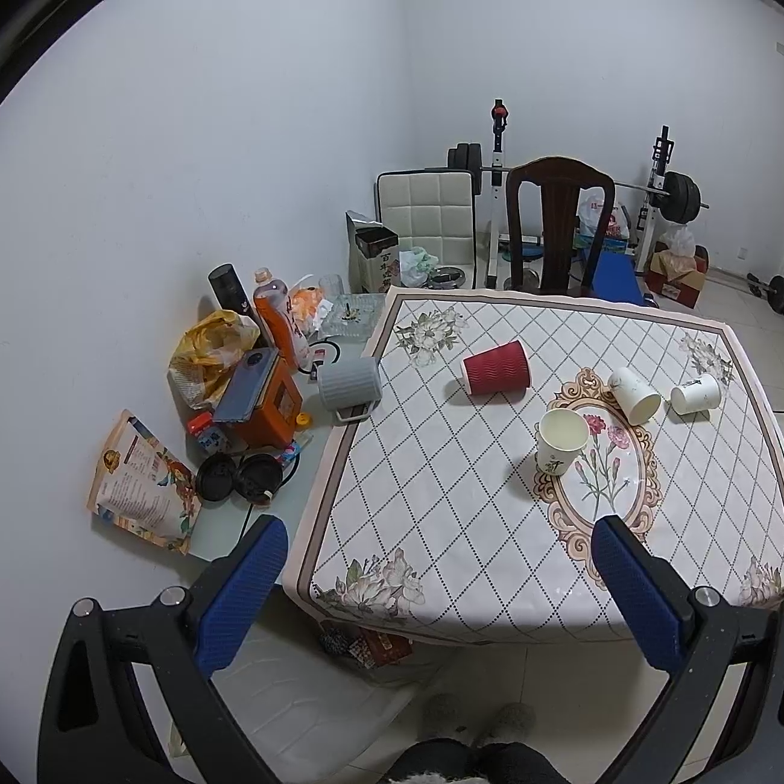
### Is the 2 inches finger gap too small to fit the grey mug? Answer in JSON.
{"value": true}

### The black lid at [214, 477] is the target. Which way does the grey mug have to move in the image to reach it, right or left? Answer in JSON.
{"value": "left"}

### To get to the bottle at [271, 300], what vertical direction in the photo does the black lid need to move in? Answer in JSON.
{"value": "up"}

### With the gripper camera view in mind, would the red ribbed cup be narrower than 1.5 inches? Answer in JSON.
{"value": false}

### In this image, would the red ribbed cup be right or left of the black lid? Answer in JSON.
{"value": "right"}

